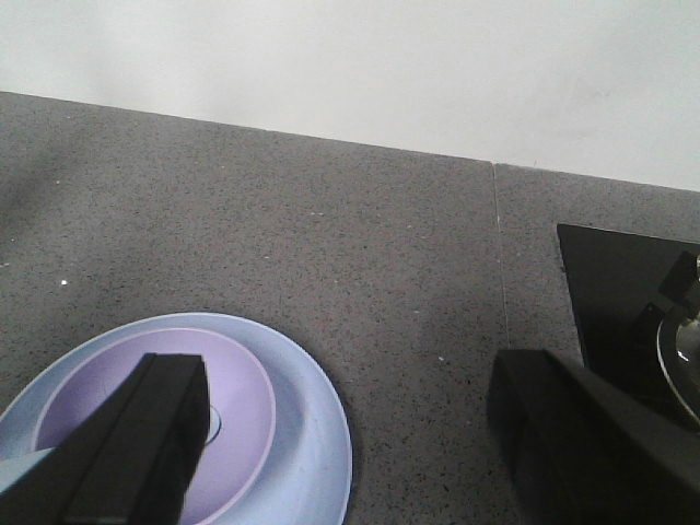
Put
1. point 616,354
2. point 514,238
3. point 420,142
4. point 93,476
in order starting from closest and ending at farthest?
point 93,476 → point 616,354 → point 514,238 → point 420,142

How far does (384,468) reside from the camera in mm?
358

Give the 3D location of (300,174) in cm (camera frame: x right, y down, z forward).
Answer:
(-5.3, -7.6, 58.9)

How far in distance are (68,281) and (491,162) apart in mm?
454

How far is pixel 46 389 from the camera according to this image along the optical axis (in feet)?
1.17

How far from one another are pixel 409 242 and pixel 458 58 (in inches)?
7.87

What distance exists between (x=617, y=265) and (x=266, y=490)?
14.73 inches

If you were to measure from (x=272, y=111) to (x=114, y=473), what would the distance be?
1.939 feet

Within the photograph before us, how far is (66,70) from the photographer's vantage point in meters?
0.64

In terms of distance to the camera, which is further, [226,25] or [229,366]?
[226,25]

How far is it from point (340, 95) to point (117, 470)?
0.57 m

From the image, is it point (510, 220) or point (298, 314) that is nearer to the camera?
point (298, 314)

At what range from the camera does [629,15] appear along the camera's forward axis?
19.98 inches

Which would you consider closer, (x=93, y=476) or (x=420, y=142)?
(x=93, y=476)

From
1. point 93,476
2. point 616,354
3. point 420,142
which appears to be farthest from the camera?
point 420,142

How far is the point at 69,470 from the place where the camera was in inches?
2.91

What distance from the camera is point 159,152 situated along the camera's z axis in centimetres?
60.1

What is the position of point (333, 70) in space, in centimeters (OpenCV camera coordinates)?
(-1.7, -18.8, 58.8)

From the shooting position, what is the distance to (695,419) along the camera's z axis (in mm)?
396

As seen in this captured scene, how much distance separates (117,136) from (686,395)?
604 mm

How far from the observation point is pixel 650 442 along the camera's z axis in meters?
0.08

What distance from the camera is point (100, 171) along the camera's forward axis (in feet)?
1.87

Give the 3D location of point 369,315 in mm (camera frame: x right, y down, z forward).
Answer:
(17, 60, 450)
